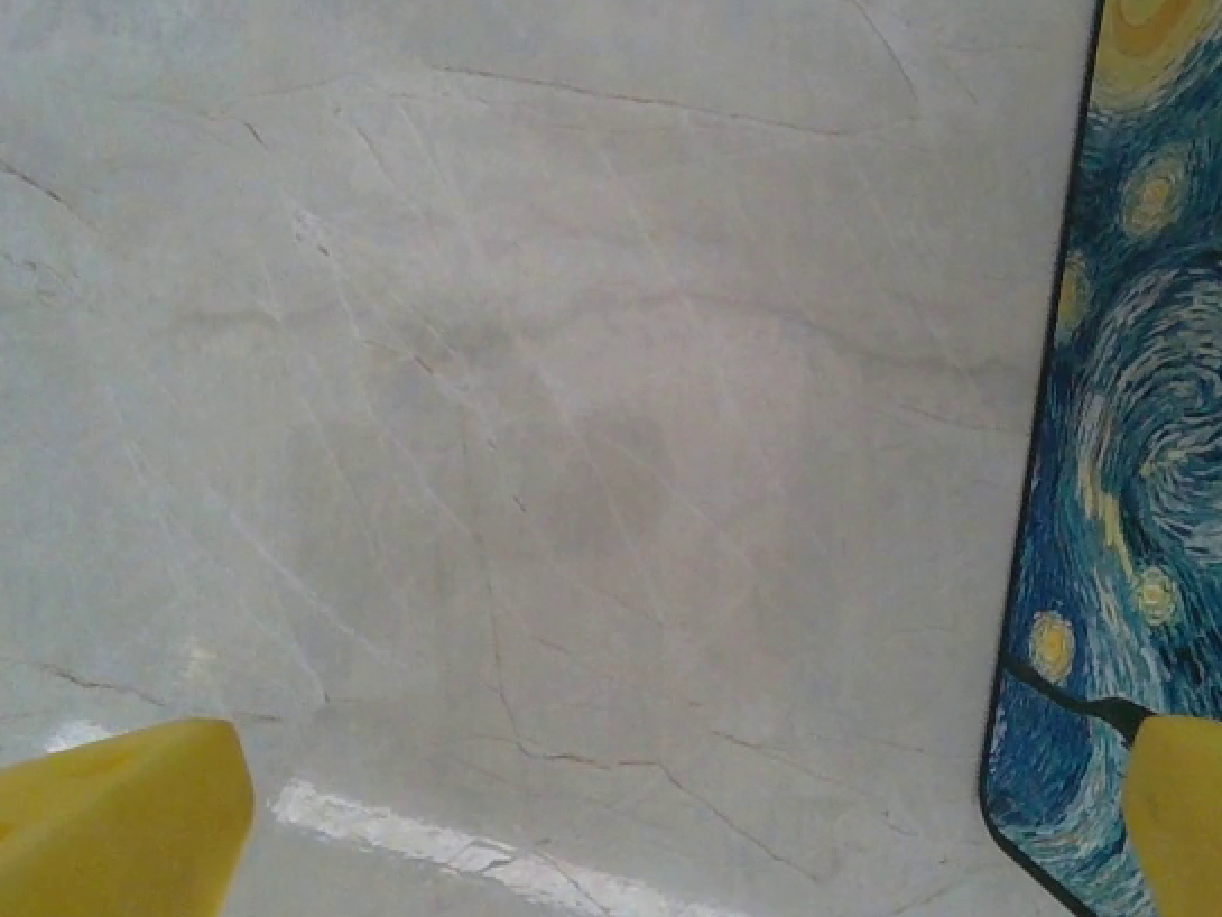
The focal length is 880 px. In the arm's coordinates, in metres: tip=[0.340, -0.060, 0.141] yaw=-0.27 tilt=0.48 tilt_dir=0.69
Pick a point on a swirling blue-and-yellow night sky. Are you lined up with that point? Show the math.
Swirling blue-and-yellow night sky: at (1214, 552)
Where the gripper would land: (538, 549)
Error right in the image ≈ 0.132 m
Error up in the image ≈ 0.003 m
Image right, in the arm's axes = (cos(yaw), sin(yaw)) = (cos(-0.27), sin(-0.27)) = (0.964, -0.267)
Image up, in the arm's axes = (-sin(yaw), cos(yaw)) = (0.267, 0.964)
Move = error right · image right + error up · image up = 0.132 · (0.964, -0.267) + 0.003 · (0.267, 0.964) = (0.128, -0.032) m
New position = tip + move = (0.340, -0.060) + (0.128, -0.032) = (0.468, -0.092) m
Distance to move = √(0.128² + (-0.032)²) = 0.132 m
Lined up (within 0.02 m)? 0.132 ≥ 0.02, so no
